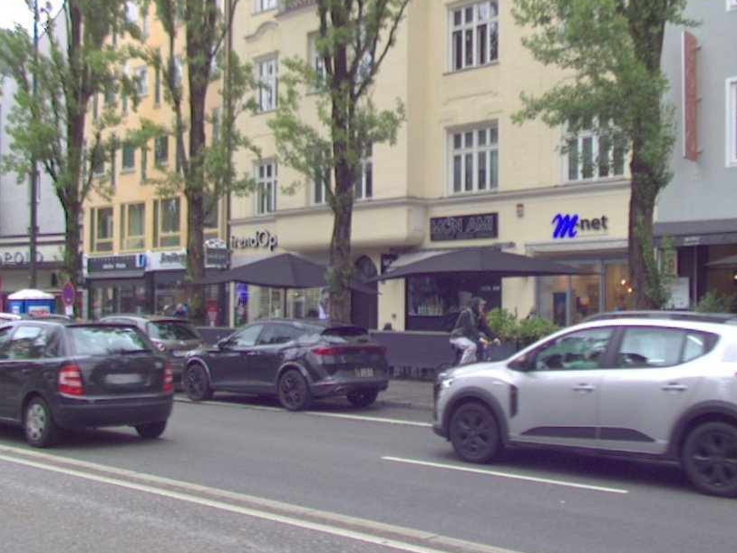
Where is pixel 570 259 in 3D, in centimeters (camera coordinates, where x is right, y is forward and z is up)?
(556, 2458, 46)

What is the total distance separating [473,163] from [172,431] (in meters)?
18.8

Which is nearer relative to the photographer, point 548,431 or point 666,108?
point 548,431

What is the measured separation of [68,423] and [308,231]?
21026 mm

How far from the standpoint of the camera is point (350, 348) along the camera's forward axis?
48.6 feet

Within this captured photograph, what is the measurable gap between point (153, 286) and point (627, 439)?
32.3 metres

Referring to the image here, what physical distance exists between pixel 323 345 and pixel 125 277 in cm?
2656

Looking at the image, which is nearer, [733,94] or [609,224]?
[733,94]

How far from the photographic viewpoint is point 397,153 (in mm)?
27783

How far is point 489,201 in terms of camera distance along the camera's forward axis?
86.2ft

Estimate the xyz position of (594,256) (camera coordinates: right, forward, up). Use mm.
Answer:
(6070, 24069, 529)

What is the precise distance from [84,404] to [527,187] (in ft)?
59.2

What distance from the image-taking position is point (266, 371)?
15289 mm

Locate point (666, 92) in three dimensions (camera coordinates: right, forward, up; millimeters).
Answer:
(4816, 14470, 2879)

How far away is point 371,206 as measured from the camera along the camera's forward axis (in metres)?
28.2

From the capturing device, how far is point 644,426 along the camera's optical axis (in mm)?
8038

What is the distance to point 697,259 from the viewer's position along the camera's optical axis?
72.6 feet

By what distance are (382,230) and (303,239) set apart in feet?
11.7

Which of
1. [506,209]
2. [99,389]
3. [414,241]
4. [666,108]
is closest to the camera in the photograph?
[99,389]

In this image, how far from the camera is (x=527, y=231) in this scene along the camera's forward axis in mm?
25486

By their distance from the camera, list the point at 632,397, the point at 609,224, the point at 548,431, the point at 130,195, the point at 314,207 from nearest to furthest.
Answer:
the point at 632,397, the point at 548,431, the point at 609,224, the point at 314,207, the point at 130,195

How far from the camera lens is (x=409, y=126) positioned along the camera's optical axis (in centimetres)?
2758

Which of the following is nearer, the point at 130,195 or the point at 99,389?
the point at 99,389
